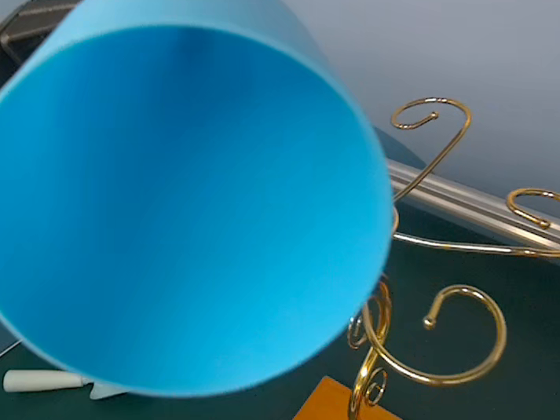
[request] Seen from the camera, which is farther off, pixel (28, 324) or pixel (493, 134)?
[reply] Pixel (493, 134).
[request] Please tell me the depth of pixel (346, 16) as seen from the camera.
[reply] 30.2 inches.
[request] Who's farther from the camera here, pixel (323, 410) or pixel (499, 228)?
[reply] Pixel (499, 228).
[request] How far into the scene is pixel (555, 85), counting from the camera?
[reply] 23.8 inches.
